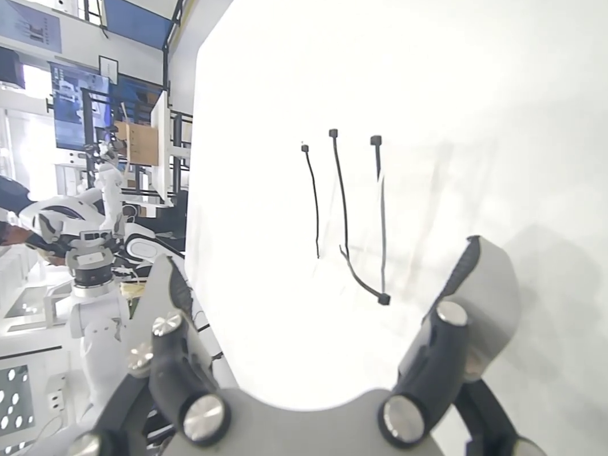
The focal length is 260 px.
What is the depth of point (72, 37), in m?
3.750
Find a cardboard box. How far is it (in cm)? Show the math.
Position in the image: (142, 143)
Edges: (136, 124), (136, 164)
Span in pixels = 164 - 124 = 40 px
Actual span ≈ 23.7 cm
Distance from the camera = focal length · actual span / span in pixels = 260 · 23.7 / 40 = 154.1 cm
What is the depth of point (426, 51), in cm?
14.9
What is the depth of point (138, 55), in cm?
418.8
